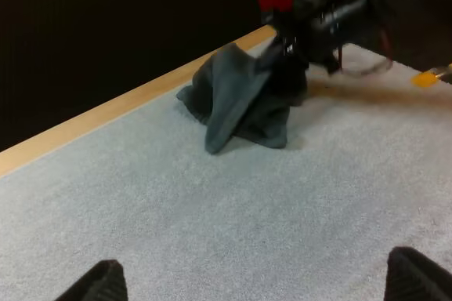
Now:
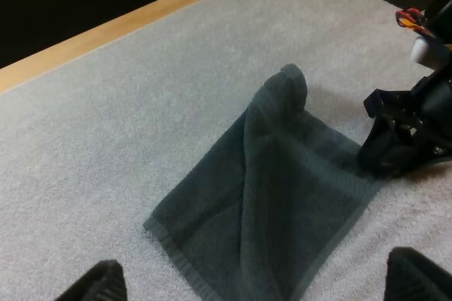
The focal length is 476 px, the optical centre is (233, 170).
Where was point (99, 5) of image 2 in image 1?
[121, 75]
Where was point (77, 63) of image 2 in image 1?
[101, 131]
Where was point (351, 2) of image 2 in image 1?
[361, 63]
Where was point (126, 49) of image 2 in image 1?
[147, 116]
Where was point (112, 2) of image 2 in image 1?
[133, 72]
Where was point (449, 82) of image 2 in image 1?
moved
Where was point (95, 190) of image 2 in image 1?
[119, 255]
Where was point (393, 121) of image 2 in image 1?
moved
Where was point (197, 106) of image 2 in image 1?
[216, 168]
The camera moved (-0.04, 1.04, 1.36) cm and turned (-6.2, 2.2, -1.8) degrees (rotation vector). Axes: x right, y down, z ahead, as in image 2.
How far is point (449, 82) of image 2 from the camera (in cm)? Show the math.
In image 1: it moved, so can't triangulate
Estimated depth ≈ 41.3 cm
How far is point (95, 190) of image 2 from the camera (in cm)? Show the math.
In image 1: (119, 255)
Lens distortion: small
Without the rotation = (119, 255) rotated by (6.2, -2.2, 1.8) degrees = (99, 199)
Shift in y = 199 - 190 = 9 px, too small to triangulate
Estimated depth ≈ 51.7 cm
